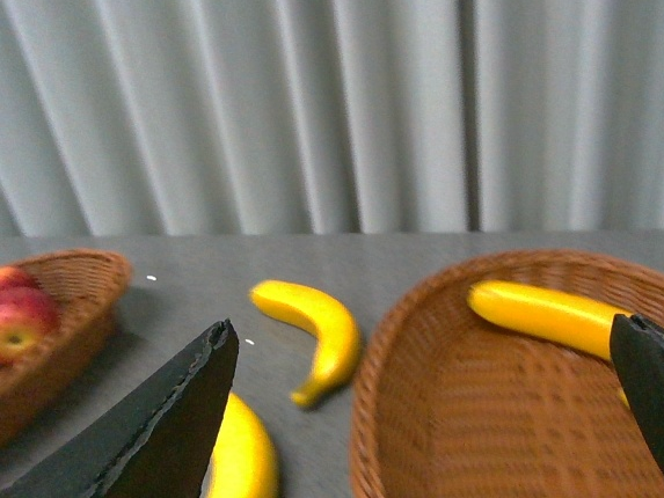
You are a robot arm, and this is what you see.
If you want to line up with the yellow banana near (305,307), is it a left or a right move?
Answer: To grasp the yellow banana near (305,307), the jaws have to slide left.
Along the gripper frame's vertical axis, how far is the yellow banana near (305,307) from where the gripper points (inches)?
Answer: For the arm to point straight at the yellow banana near (305,307), its up/down shift in the gripper's frame is 8.6in down.
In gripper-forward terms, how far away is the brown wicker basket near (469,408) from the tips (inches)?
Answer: To be level with the brown wicker basket near (469,408), the gripper must still advance 5.8in.
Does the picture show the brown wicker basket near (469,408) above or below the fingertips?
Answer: In the picture, the brown wicker basket near (469,408) is below the fingertips.
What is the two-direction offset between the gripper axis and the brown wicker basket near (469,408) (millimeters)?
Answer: The in-plane displacement from the gripper axis to the brown wicker basket near (469,408) amounts to 63mm to the right and 212mm down.
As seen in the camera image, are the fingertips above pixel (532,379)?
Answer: Yes.
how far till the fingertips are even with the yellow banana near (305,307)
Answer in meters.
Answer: Counting only the direction the gripper points, the yellow banana near (305,307) is ahead of the jaw tips by 0.265m.
